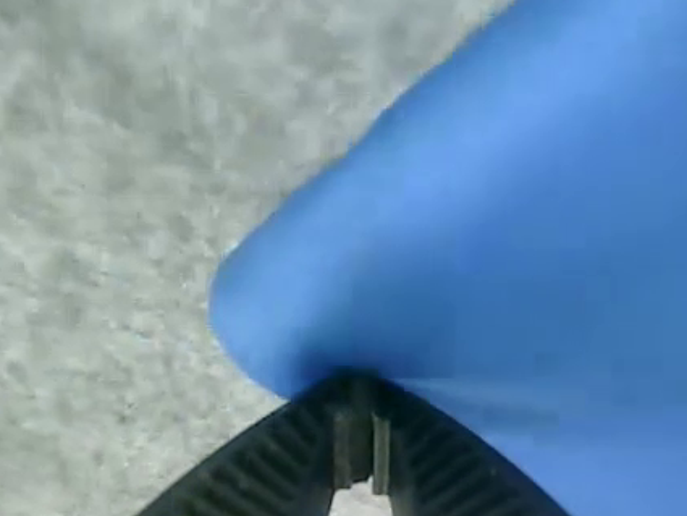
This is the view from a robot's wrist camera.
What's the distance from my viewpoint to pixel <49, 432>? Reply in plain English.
The camera is separated from pixel <49, 432> by 6.1 inches.

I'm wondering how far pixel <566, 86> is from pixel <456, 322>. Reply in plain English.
As the crow flies, pixel <456, 322> to pixel <566, 86> is 1.9 inches.

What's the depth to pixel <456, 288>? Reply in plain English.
The photo places pixel <456, 288> at a depth of 5.1 inches.

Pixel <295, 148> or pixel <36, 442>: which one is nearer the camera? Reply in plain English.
Comparing pixel <295, 148> and pixel <36, 442>, the smaller distance from the camera belongs to pixel <295, 148>.

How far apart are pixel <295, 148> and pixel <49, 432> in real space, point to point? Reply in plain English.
The vector from pixel <295, 148> to pixel <49, 432> has a length of 3.3 inches.

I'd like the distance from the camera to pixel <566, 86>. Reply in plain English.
From the lens, pixel <566, 86> is about 4.2 inches away.

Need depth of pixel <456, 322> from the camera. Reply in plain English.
The estimated depth of pixel <456, 322> from the camera is 5.2 inches.

